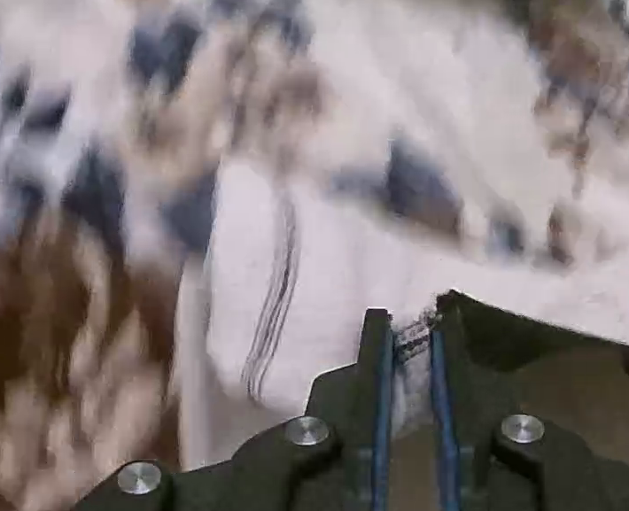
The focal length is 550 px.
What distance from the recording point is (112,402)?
0.214 metres

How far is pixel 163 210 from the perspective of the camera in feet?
0.768

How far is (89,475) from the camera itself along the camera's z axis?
0.203 metres

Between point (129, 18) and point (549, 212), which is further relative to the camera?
point (549, 212)

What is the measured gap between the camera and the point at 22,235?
0.688 feet

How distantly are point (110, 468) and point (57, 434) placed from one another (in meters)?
0.026

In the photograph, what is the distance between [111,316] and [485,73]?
0.251 meters

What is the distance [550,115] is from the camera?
1.049 feet

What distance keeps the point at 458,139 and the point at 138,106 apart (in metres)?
0.173

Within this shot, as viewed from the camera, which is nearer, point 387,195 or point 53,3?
point 53,3

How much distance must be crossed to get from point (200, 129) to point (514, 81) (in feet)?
0.654

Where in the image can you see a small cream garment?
(305,272)

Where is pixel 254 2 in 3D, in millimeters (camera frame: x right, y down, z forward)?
(-35, -131, 264)

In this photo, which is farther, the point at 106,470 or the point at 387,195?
the point at 387,195

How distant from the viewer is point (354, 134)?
273 millimetres

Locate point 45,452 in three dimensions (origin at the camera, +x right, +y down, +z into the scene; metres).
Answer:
(-0.114, 0.084, 0.198)

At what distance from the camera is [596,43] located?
34.4 cm

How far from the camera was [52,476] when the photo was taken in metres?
0.196
